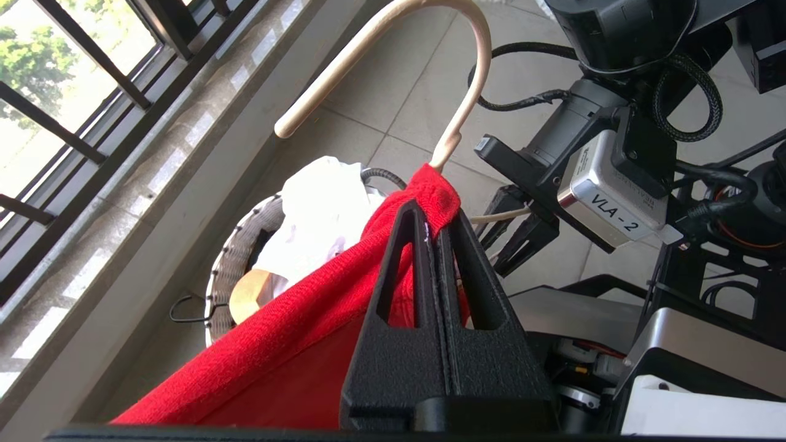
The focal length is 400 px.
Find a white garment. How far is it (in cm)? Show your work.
Location: (328, 203)
Endpoints: (259, 254), (362, 182)
Size in the image = sqrt((362 - 259)^2 + (254 - 182)^2) = 126 px
Real size ≈ 20.1 cm
Distance from the camera = focal length * real size / size in the image = 400 * 20.1 / 126 = 63.8 cm
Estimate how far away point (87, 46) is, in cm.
61.7
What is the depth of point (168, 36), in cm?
74.8
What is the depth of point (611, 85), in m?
0.25
